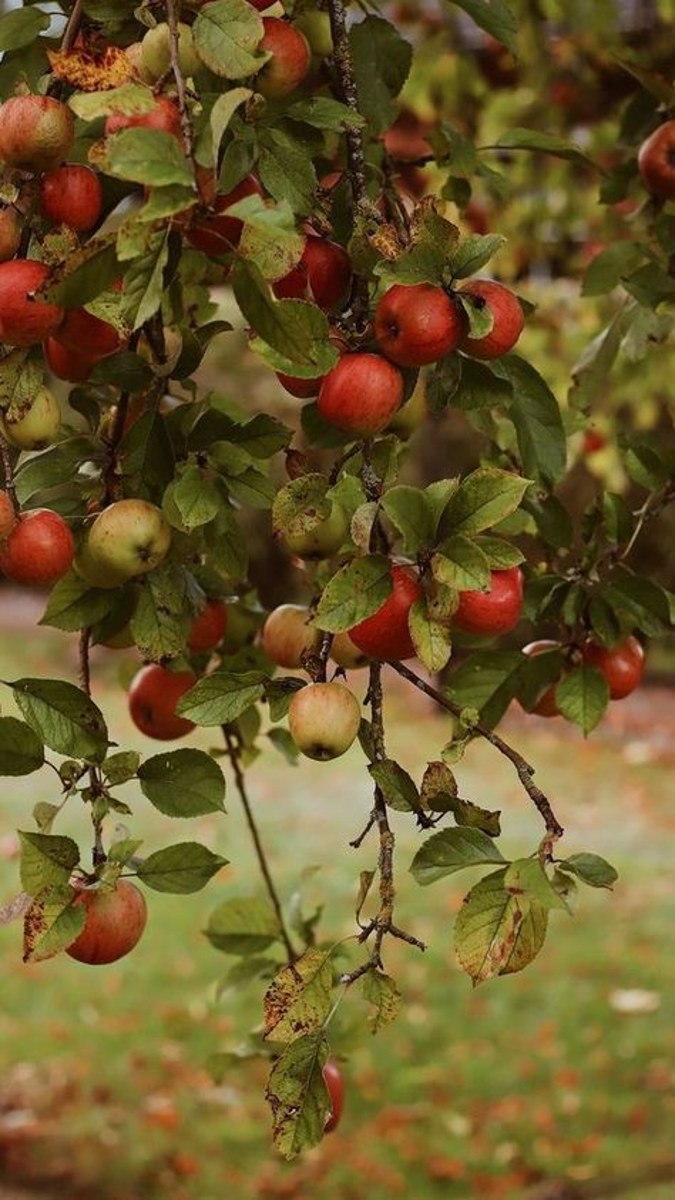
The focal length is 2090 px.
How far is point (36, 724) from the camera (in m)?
1.451
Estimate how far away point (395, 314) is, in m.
1.383
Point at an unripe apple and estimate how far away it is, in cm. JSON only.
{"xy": [108, 922], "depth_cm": 145.1}
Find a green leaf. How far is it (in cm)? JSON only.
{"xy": [299, 1095], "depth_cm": 132.1}
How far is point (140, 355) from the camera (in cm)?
155.9
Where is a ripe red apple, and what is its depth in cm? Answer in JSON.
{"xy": [390, 620], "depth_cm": 138.4}
